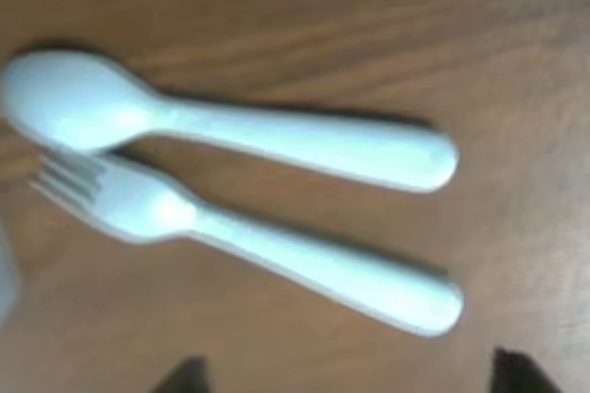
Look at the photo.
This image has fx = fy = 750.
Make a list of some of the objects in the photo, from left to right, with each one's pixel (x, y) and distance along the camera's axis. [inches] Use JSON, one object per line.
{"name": "white plastic spoon", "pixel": [60, 99], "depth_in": 10.0}
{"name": "white plastic fork", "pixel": [129, 201], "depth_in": 10.4}

